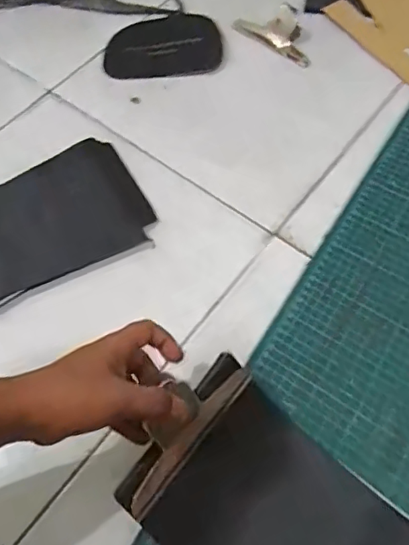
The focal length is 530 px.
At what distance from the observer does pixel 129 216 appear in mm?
637

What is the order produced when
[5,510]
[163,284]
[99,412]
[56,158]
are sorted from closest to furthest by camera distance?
[99,412] → [5,510] → [163,284] → [56,158]

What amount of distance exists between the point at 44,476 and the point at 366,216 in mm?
432

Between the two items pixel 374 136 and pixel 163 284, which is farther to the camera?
pixel 374 136

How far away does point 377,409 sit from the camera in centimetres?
52.6

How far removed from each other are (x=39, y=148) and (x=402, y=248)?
46.4 cm

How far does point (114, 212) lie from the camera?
64.0cm

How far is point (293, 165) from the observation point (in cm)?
65.1

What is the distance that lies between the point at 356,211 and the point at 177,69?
34.2cm

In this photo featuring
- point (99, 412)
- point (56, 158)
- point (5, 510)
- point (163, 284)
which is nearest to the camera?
point (99, 412)

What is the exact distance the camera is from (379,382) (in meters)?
0.537

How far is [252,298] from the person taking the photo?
22.80 inches

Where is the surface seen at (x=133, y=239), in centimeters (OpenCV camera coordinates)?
(-8.4, -4.1, 62.4)

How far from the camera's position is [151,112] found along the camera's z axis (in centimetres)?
71.3

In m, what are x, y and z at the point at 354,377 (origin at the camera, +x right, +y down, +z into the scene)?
(0.146, 0.098, 0.539)

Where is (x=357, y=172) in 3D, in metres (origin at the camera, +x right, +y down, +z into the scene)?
(0.190, -0.126, 0.644)

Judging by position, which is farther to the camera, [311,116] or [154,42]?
[154,42]

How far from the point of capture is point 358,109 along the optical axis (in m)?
0.686

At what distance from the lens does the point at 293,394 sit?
1.763 ft

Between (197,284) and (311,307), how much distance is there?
0.406 ft

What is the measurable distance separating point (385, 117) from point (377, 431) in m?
0.395

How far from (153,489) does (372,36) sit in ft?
2.286

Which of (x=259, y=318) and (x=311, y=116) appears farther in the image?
(x=311, y=116)
